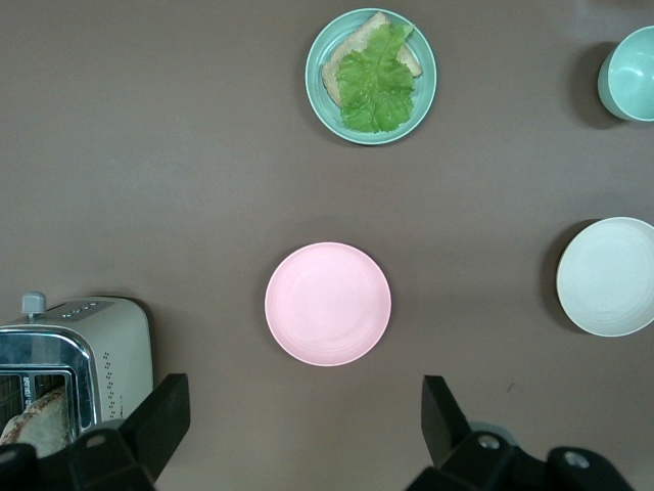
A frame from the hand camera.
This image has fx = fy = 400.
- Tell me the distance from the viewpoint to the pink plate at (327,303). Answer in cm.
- ~64.4 cm
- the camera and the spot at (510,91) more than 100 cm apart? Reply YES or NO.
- NO
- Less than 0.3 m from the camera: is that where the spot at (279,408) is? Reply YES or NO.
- NO
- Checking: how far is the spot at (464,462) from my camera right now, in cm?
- ~9.7 cm
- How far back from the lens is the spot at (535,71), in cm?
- ~62.4 cm
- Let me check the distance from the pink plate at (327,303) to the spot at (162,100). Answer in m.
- ~0.406 m
